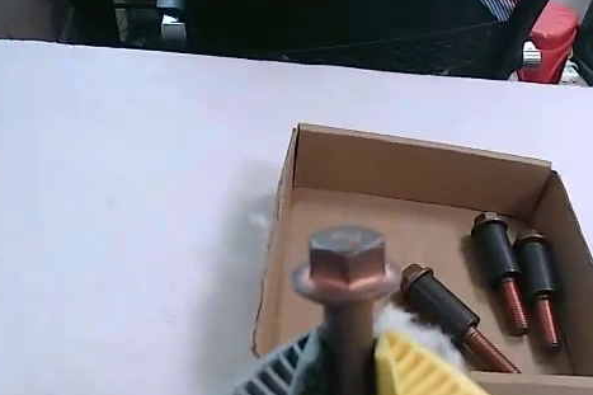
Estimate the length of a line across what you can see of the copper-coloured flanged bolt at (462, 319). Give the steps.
True size ≈ 1.7 cm
Edge pixels: (448, 334), (471, 311)
Size in pixels = √((471 − 448)² + (334 − 311)²) = 33 px
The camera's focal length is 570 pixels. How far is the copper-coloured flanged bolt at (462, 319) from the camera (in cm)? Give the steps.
Depth = focal length × true size ÷ size in pixels = 570 × 1.7 ÷ 33 = 29.4 cm
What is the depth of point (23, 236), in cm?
30.3
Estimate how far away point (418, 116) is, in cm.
45.5
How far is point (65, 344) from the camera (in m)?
0.26
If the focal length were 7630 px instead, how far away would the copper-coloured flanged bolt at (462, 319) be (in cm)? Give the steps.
Depth = focal length × true size ÷ size in pixels = 7630 × 1.7 ÷ 33 = 393.1 cm
